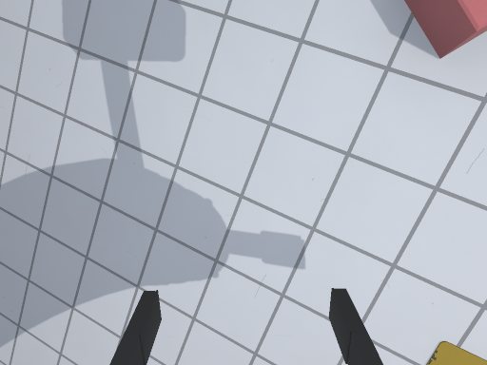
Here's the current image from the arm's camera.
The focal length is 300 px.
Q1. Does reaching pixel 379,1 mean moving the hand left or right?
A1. Right

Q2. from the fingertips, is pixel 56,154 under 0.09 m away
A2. No

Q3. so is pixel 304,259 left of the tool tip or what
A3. No

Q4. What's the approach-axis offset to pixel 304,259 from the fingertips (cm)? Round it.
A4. Approximately 4 cm

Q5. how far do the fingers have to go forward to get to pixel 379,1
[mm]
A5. Approximately 58 mm

